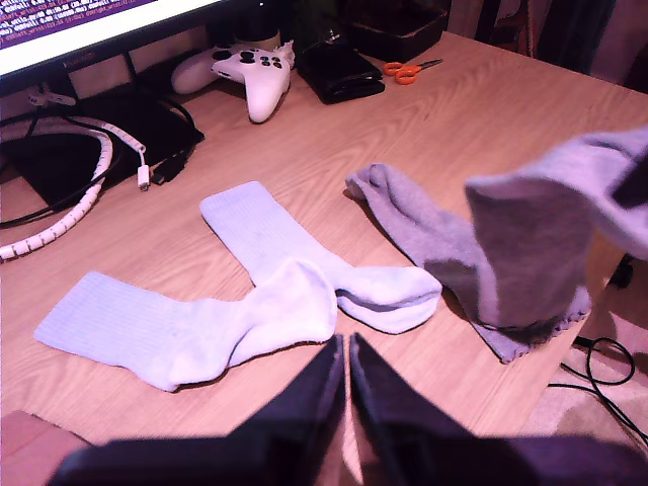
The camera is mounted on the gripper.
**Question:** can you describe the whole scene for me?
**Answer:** a pair of pale socks lies crossed on a wooden desk, with darker grey socks to the right, one of them blurry and raised at the edge of the view. behind them are a white game controller, a black wallet-like item, orange-handled scissors and some cables under a monitor. the dark gripper jaws point in from the bottom.

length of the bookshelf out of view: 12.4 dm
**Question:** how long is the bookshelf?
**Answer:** the bookshelf is 12.4 dm long.

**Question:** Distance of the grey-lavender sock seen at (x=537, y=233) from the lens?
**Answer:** 27.1cm.

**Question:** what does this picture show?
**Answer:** it shows pale and grey socks on a wooden desk in front of a gripper, with a game controller, cables and part of a monitor behind them.

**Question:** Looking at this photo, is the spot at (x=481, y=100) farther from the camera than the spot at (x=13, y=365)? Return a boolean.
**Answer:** True

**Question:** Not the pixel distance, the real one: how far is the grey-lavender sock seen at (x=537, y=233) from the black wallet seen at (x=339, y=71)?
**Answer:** 41.4cm.

